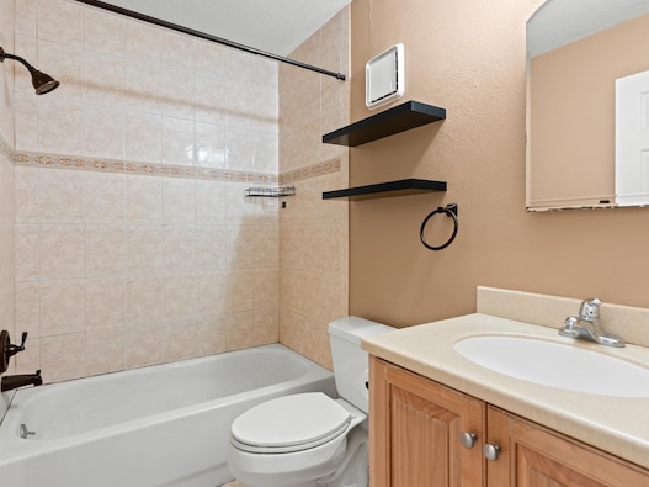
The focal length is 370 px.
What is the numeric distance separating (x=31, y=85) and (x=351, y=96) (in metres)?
1.66

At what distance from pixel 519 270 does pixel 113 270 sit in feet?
6.81

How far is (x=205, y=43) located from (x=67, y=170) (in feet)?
3.79

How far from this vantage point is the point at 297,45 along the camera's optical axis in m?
2.40

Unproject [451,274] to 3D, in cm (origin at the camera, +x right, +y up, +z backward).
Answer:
(50, -12, -145)

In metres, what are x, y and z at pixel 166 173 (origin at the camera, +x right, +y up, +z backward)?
(-0.97, 0.43, -2.28)

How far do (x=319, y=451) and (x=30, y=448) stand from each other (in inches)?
43.2

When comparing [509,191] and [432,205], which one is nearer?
[509,191]

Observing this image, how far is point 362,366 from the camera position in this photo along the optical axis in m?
1.60

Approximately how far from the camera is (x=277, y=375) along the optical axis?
98.4 inches

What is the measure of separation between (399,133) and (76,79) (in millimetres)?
1773

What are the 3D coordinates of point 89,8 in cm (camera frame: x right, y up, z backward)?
(-130, 130, -203)

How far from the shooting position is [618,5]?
995mm

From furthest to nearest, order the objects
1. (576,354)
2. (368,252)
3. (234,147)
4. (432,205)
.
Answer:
(234,147)
(368,252)
(432,205)
(576,354)

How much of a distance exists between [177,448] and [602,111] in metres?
1.99

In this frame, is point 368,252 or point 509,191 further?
point 368,252

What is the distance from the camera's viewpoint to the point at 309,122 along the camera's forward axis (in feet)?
7.59

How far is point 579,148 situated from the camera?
3.55 ft

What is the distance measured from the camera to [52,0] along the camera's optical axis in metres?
1.93

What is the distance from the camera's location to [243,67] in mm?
2522

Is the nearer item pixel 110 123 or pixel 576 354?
pixel 576 354

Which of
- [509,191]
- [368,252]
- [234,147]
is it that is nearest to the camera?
[509,191]

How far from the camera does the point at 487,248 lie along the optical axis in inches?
52.1
